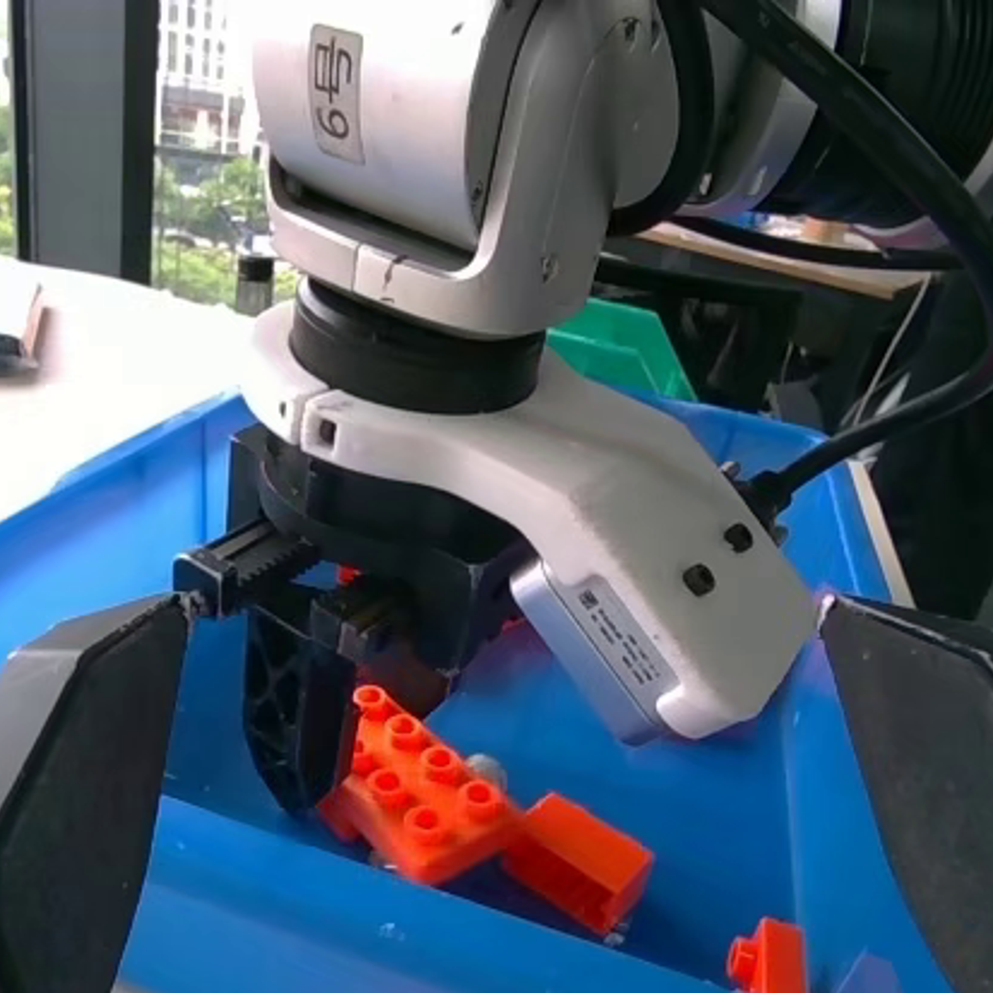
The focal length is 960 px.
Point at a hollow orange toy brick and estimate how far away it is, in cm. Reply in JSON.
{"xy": [433, 818], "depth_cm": 21.4}
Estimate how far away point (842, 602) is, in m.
0.101
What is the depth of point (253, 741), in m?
0.215
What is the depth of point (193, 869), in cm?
15.4
